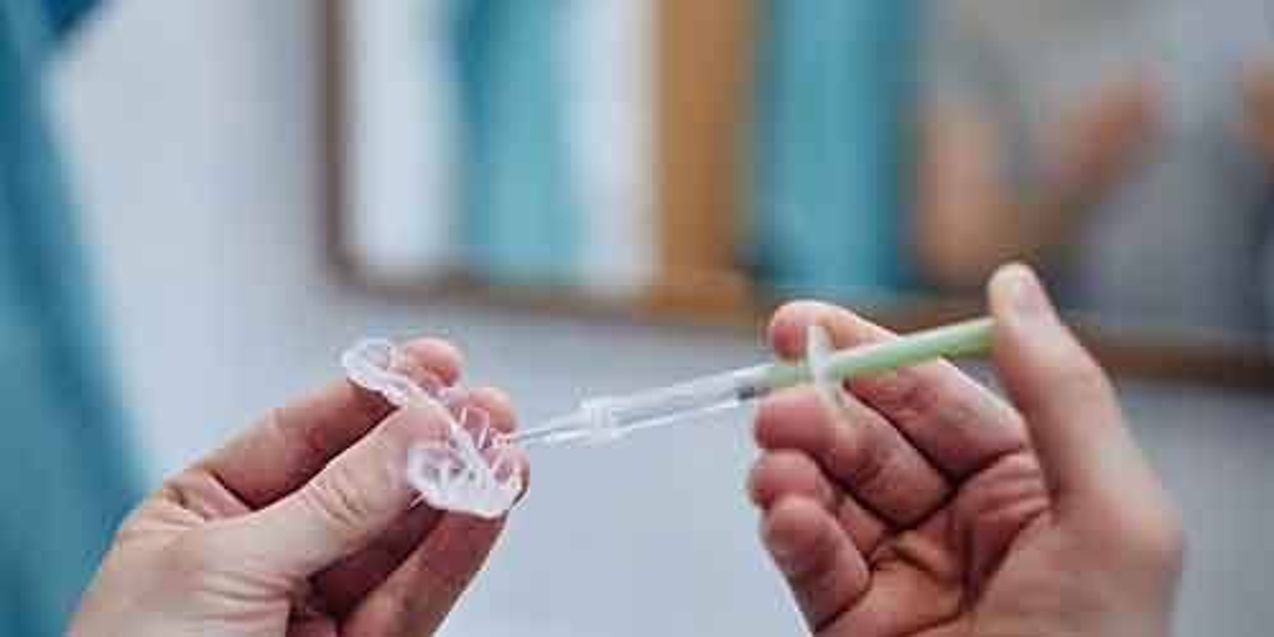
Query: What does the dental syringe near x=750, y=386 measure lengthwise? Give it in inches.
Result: I'd say 5.1 inches.
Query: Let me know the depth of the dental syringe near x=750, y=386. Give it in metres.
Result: I'd say 0.708 metres.
